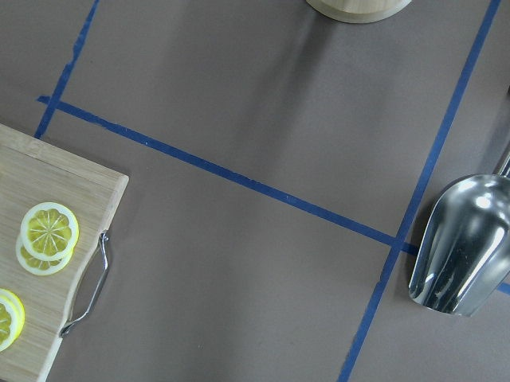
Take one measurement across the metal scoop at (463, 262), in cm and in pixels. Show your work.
Actual span ~ 14.1 cm
Opposite edges: (449, 313), (489, 175)
Span in pixels = sqrt((489 - 449)**2 + (313 - 175)**2) = 144 px
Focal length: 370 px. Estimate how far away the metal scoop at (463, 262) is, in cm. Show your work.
Depth = focal length * actual span / span in pixels = 370 * 14.1 / 144 = 36.2 cm
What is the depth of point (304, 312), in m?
0.386
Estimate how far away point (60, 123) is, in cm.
39.6
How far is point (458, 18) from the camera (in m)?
0.395
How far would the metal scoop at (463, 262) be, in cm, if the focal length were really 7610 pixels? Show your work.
Depth = focal length * actual span / span in pixels = 7610 * 14.1 / 144 = 745.1 cm
